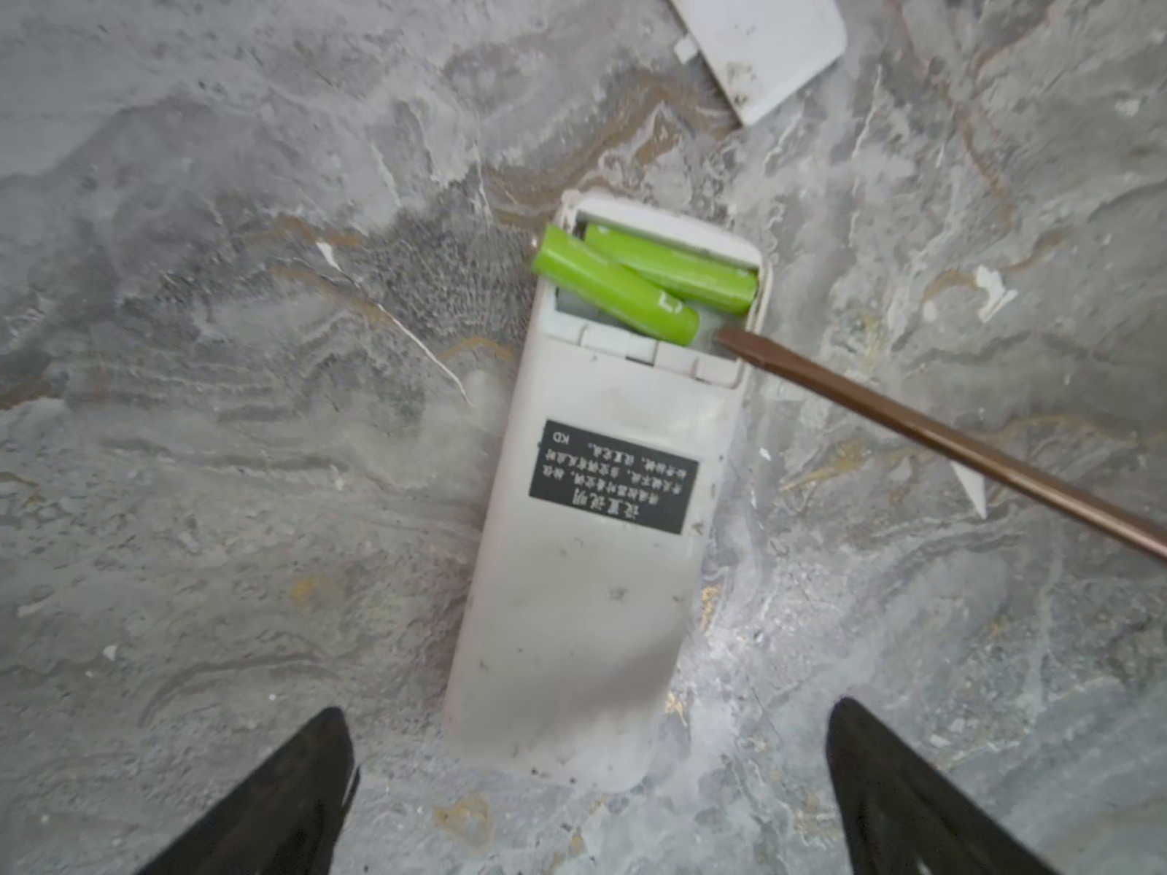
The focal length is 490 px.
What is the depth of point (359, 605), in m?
0.13
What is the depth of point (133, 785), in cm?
13.0
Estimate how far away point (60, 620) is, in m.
0.12
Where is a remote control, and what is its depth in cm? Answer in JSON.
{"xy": [583, 575], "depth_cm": 11.7}
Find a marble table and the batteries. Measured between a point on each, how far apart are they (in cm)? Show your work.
Marble table: pixel (128, 455), depth ~ 12.3 cm
Batteries: pixel (616, 292), depth ~ 11.0 cm
Offset in the image plane ~ 12.7 cm
Depth offset = 12.3 - 11.0 = 1.3 cm
Distance = sqrt(offset in the image plane**2 + depth offset**2) = sqrt(12.7**2 + 1.3**2) = 12.8 cm
